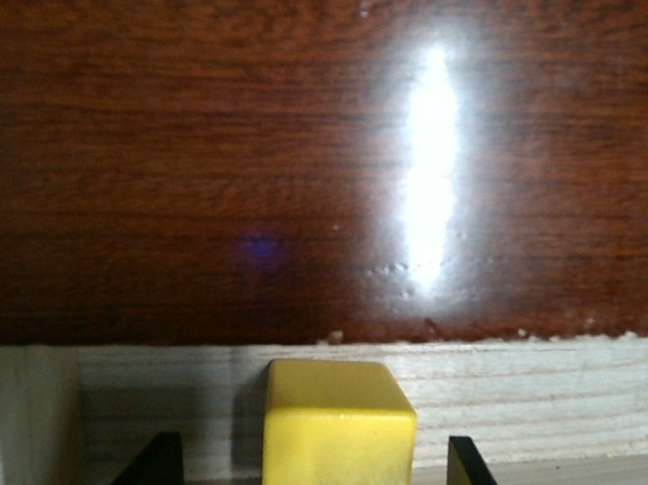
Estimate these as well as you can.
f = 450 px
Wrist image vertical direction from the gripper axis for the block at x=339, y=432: up
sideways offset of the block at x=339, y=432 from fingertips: right: 8 millimetres
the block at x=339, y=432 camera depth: 144 millimetres
